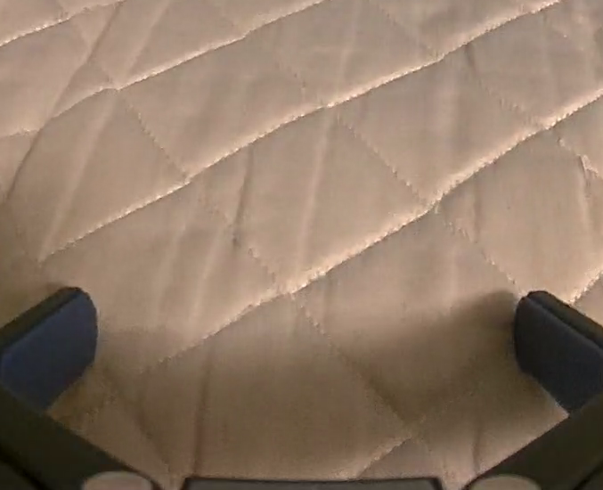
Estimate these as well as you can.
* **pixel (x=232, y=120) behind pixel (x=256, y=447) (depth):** 4.7 cm
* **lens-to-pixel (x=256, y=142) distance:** 18.4 cm
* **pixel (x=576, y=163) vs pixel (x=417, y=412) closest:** Pixel (x=417, y=412)
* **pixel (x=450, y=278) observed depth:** 16.4 cm
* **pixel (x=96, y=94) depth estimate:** 18.9 cm
